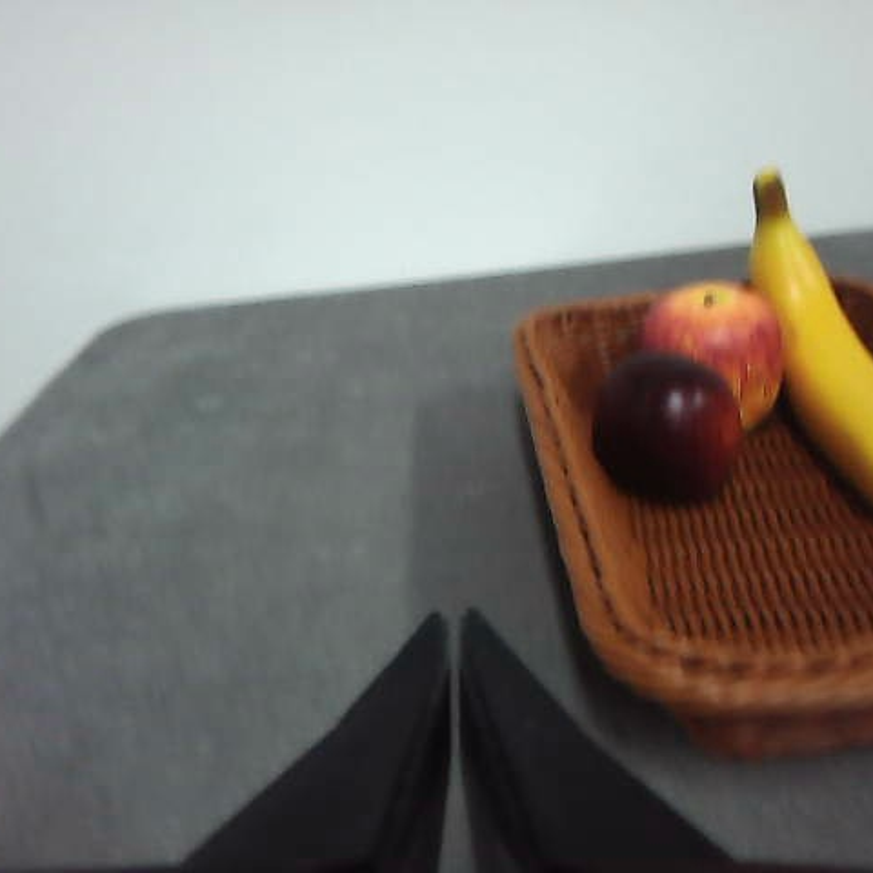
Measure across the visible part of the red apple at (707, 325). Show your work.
Real span ≈ 6.8 cm
Opposite edges: (668, 293), (779, 384)
Apparent span = √((779 − 668)² + (384 − 293)²) = 144 px
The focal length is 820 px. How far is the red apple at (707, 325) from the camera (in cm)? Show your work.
Depth = focal length × real span ÷ apparent span = 820 × 6.8 ÷ 144 = 38.7 cm
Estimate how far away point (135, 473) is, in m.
0.467
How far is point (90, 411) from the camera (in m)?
0.555
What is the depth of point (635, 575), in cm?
31.9
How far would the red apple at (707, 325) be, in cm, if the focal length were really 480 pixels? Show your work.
Depth = focal length × real span ÷ apparent span = 480 × 6.8 ÷ 144 = 22.7 cm
